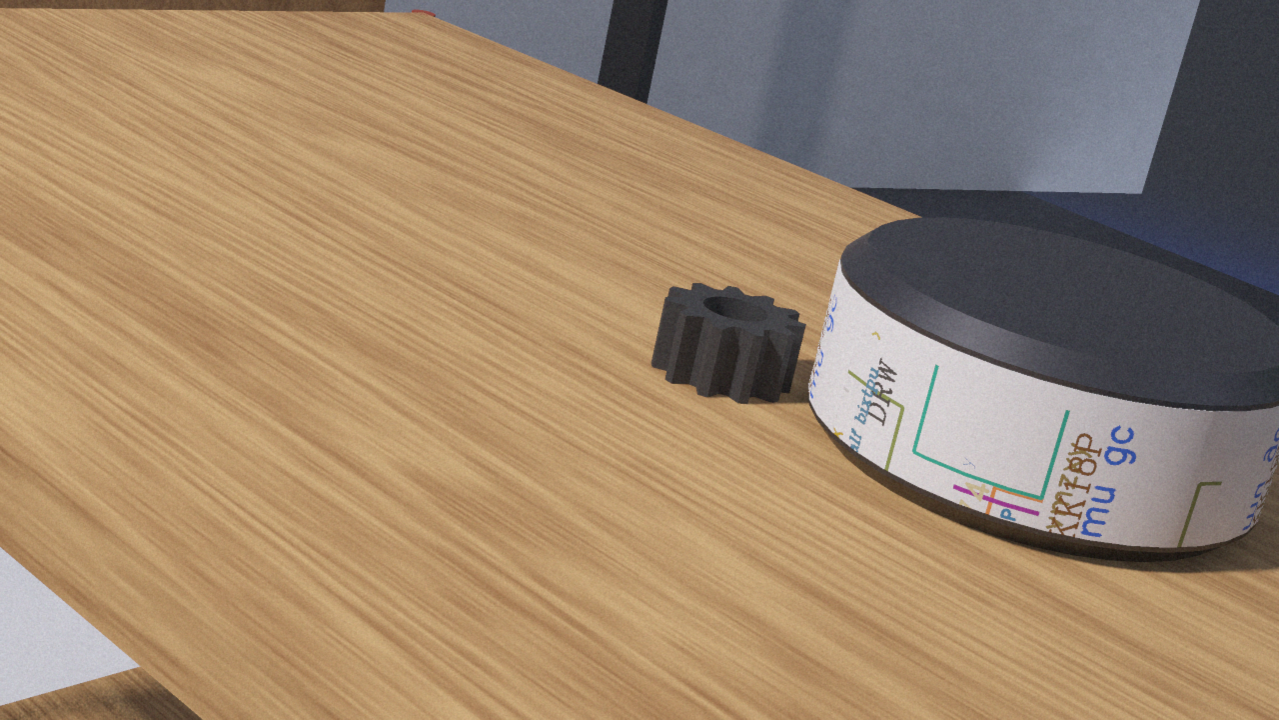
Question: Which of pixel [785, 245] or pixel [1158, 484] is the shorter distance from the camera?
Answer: Pixel [1158, 484].

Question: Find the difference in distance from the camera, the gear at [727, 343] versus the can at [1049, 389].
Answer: About 4.6 cm.

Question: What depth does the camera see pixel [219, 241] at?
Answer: About 37.9 cm.

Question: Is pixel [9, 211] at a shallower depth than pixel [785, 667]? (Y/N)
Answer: N.

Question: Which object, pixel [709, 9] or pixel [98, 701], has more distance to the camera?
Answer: Pixel [709, 9].

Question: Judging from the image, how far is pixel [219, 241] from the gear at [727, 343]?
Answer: About 10.7 cm.

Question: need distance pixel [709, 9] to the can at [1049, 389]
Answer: About 454.2 cm.

